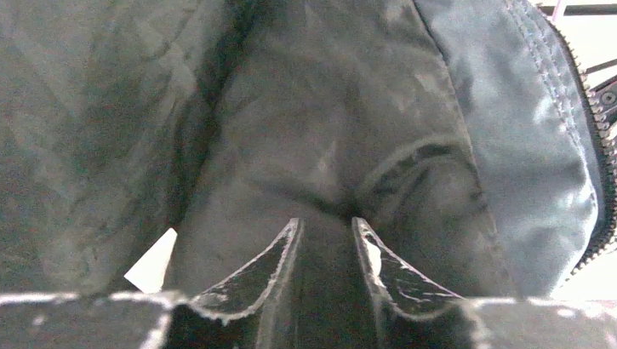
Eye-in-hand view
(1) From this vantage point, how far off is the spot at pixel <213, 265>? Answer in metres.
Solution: 0.170
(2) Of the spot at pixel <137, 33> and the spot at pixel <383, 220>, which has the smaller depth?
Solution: spot at pixel <383, 220>
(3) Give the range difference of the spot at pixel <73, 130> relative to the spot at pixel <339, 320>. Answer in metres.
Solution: 0.025
